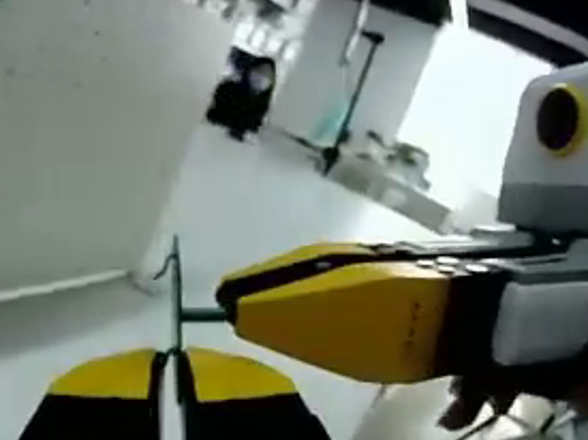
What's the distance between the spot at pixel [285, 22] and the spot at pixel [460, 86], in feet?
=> 7.7 feet.
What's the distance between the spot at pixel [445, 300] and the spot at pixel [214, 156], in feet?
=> 4.7 feet.
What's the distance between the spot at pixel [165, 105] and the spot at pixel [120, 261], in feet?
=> 0.8 feet.
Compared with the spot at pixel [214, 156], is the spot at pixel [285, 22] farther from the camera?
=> Yes.
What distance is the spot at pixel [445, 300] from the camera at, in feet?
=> 0.4 feet.
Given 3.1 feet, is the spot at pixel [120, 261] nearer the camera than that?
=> Yes.
